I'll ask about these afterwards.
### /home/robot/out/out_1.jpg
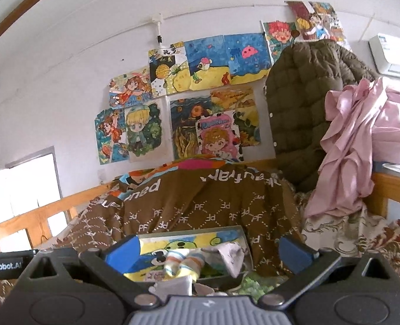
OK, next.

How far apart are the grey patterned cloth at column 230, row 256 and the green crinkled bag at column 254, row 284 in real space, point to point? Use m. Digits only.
0.094
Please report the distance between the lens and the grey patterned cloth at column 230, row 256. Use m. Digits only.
0.422
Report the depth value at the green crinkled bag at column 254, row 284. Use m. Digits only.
0.336
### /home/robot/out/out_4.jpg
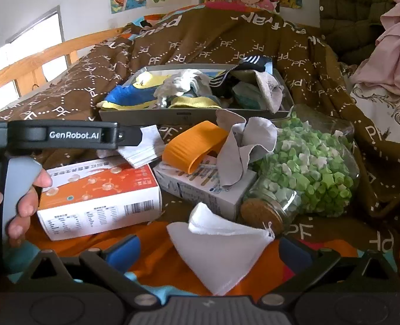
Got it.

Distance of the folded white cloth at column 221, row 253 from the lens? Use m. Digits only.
0.143
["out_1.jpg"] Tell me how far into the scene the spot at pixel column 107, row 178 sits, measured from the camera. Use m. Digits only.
1.439
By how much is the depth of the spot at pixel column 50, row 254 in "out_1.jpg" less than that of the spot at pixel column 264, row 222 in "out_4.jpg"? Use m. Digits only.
0.115
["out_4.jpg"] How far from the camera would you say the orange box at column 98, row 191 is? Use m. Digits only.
0.193
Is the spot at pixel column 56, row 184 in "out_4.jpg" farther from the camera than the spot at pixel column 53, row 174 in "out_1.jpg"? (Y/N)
N
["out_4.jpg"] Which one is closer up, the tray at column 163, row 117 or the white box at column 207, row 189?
white box
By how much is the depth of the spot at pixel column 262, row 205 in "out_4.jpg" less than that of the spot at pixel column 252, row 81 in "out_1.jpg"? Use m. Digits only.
1.052
